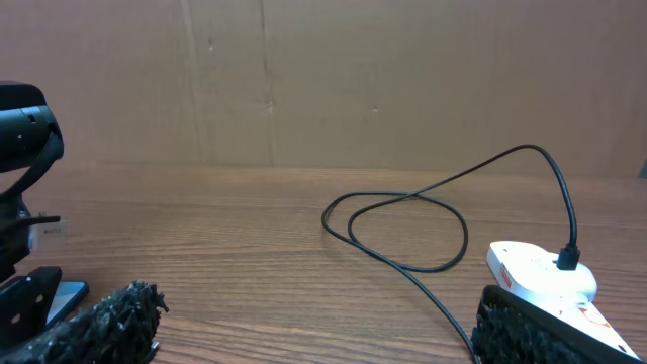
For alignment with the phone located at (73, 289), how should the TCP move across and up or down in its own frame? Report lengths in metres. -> left 0.258 metres; down 0.172 metres
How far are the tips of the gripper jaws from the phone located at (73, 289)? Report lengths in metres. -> 0.362 metres
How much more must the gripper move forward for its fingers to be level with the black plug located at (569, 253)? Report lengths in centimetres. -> 15.7 centimetres
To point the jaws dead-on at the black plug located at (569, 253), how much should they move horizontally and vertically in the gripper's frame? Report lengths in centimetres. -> right 21.2 centimetres; down 10.0 centimetres
